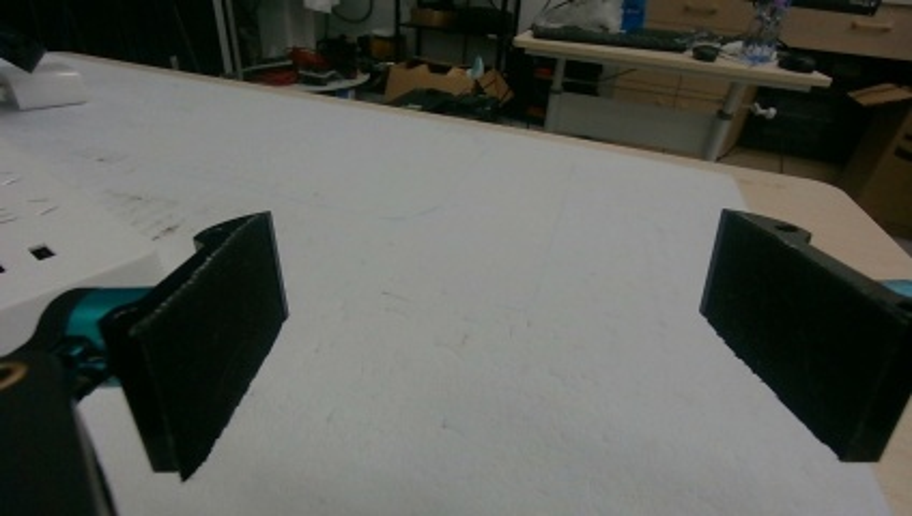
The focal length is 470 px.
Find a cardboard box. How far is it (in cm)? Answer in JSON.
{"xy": [416, 74], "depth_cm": 248.6}
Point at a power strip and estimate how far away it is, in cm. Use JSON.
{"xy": [72, 248], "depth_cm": 17.2}
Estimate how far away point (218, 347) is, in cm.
7.2
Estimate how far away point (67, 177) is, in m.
0.289
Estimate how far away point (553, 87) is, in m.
1.684
